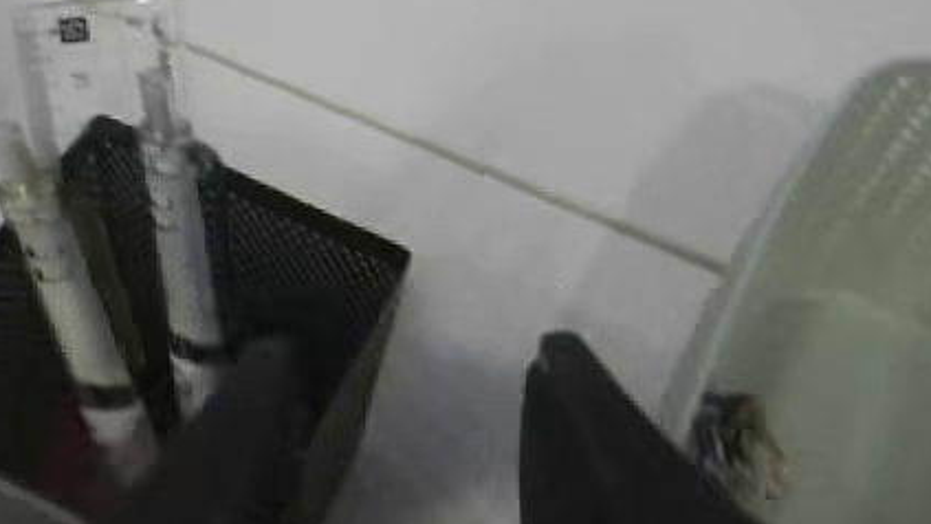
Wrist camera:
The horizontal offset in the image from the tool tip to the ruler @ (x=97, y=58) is 6 cm to the left.
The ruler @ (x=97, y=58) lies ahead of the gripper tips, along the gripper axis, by 10 cm.
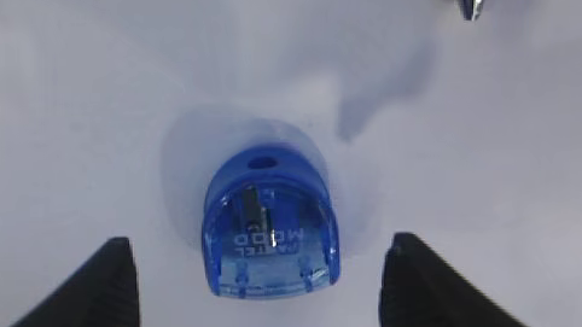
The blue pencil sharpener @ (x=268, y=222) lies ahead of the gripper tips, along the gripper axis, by 3 cm.
